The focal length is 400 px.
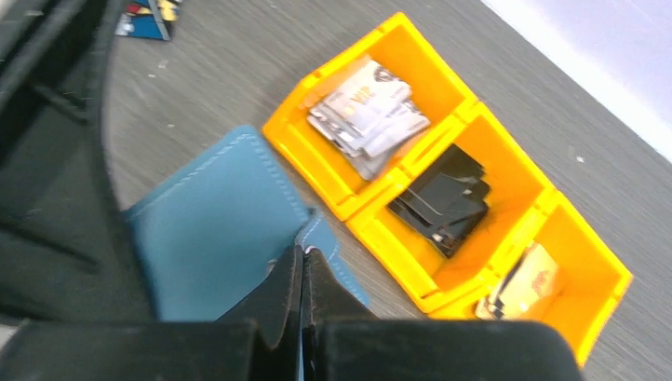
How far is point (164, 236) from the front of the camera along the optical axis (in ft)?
0.432

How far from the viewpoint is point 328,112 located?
1.372 feet

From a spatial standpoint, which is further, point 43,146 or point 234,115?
point 234,115

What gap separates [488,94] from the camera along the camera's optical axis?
53.0 cm

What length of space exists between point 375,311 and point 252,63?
289 mm

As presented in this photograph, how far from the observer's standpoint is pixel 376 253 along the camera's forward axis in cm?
38.4

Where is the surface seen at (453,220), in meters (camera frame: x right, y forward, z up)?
(0.122, 0.427, -0.031)

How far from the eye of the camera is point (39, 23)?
0.290ft

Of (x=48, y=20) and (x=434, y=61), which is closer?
(x=48, y=20)

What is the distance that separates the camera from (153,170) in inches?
14.45

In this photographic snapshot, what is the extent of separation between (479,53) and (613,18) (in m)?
0.165

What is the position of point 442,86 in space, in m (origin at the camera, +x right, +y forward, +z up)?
(0.108, 0.422, 0.106)

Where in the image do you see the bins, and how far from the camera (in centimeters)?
(385,239), 37.8 centimeters

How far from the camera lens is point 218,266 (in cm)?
14.0

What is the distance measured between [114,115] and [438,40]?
0.392 meters

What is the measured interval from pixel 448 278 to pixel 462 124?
150mm

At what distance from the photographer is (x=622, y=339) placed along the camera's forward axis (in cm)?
49.7

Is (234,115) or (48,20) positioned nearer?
(48,20)
